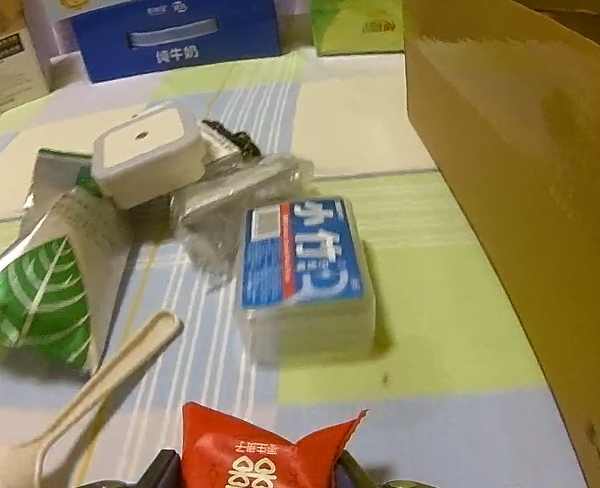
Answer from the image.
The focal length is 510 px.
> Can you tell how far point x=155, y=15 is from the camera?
Approximately 0.512 meters
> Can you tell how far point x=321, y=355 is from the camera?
Approximately 0.216 meters
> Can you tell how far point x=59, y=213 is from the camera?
Approximately 0.250 meters
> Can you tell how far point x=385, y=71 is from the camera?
Approximately 0.476 meters
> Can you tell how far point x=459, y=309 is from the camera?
Approximately 0.232 meters
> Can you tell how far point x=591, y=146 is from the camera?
Approximately 0.137 meters
